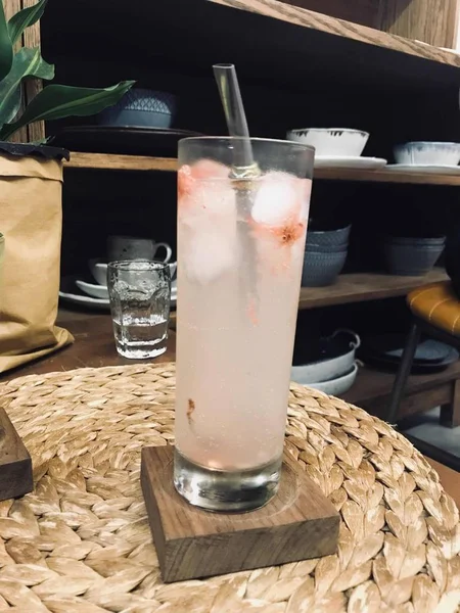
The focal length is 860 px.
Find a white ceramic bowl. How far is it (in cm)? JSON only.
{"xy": [102, 270], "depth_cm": 83.1}
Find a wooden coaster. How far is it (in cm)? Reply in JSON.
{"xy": [235, 531], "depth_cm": 43.4}
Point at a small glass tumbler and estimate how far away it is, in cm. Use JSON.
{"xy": [139, 307], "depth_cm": 67.7}
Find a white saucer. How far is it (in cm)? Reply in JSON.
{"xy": [91, 301], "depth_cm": 80.0}
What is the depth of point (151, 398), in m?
0.56
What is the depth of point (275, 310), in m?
0.44
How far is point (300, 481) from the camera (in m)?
0.47
